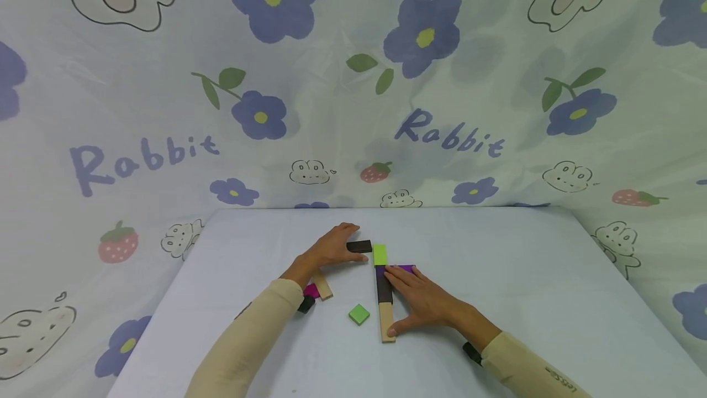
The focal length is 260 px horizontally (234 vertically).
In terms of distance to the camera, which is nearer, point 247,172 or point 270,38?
point 270,38

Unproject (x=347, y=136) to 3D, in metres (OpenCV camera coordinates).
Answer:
(-0.036, -0.139, 0.523)

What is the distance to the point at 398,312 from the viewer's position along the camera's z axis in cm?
51.2

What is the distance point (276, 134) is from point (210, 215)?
1.184 ft

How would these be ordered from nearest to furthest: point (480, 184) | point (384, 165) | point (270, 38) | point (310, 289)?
point (270, 38) → point (310, 289) → point (384, 165) → point (480, 184)

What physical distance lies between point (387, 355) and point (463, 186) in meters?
0.459

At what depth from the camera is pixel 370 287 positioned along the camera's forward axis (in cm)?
54.5

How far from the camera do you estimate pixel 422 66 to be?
1.374 ft

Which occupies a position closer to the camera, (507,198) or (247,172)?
(247,172)

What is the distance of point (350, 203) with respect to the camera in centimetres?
72.4

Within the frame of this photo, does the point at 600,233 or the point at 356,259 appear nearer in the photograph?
the point at 356,259

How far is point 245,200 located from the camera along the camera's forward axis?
693 mm

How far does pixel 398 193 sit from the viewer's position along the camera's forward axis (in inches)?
26.84

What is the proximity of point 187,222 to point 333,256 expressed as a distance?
37.6 centimetres

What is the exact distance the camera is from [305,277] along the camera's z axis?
469 millimetres

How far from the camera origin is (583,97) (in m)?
0.484

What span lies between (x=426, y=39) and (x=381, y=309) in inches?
20.93

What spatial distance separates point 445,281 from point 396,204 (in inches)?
10.55

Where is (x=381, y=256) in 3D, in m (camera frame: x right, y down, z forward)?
(0.037, 0.147, 0.593)

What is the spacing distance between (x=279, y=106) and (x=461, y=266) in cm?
52.0

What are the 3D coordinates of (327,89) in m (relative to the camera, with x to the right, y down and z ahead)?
(-0.063, -0.207, 0.441)

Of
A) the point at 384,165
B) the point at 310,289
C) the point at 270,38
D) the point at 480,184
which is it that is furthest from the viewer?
the point at 480,184

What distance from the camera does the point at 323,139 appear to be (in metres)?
0.526
